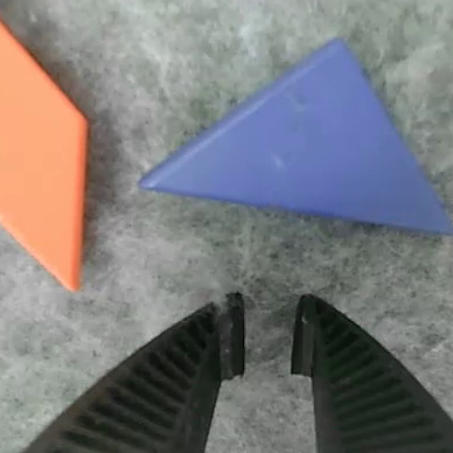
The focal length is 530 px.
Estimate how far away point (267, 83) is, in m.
0.11
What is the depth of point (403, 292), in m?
0.12
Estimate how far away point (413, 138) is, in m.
0.12
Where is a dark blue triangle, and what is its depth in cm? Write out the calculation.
Pixel: (302, 151)
Edge pixels: (296, 210), (321, 46)
Apparent span = √((321 - 296)² + (210 - 46)²) = 166 px
Real span ≈ 3.1 cm
Depth = focal length × real span / apparent span = 530 × 3.1 / 166 = 9.9 cm
